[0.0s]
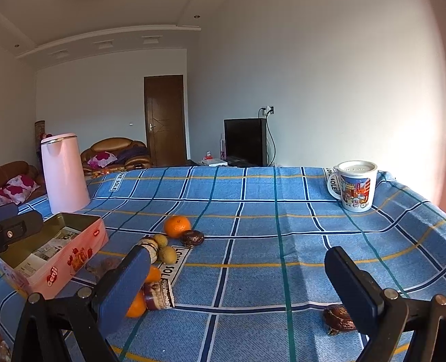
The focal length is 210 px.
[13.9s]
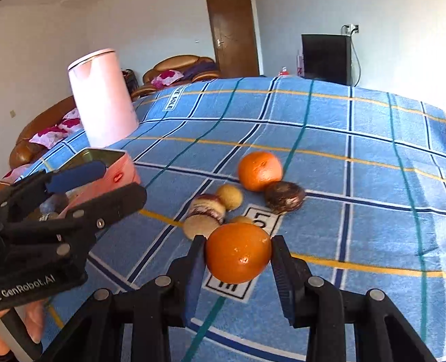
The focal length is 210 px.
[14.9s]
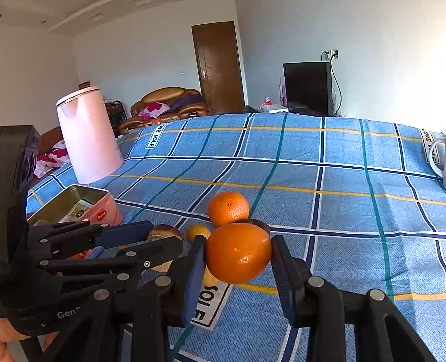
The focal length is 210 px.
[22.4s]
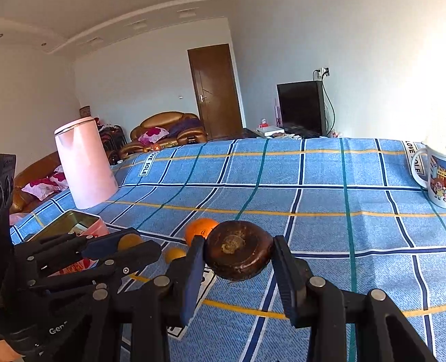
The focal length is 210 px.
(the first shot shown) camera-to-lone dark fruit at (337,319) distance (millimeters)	137
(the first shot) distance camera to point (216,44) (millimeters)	2615
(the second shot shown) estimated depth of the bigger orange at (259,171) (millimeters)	201
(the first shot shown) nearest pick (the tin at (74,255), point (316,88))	tin at (74,255)
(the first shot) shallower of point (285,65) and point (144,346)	point (144,346)
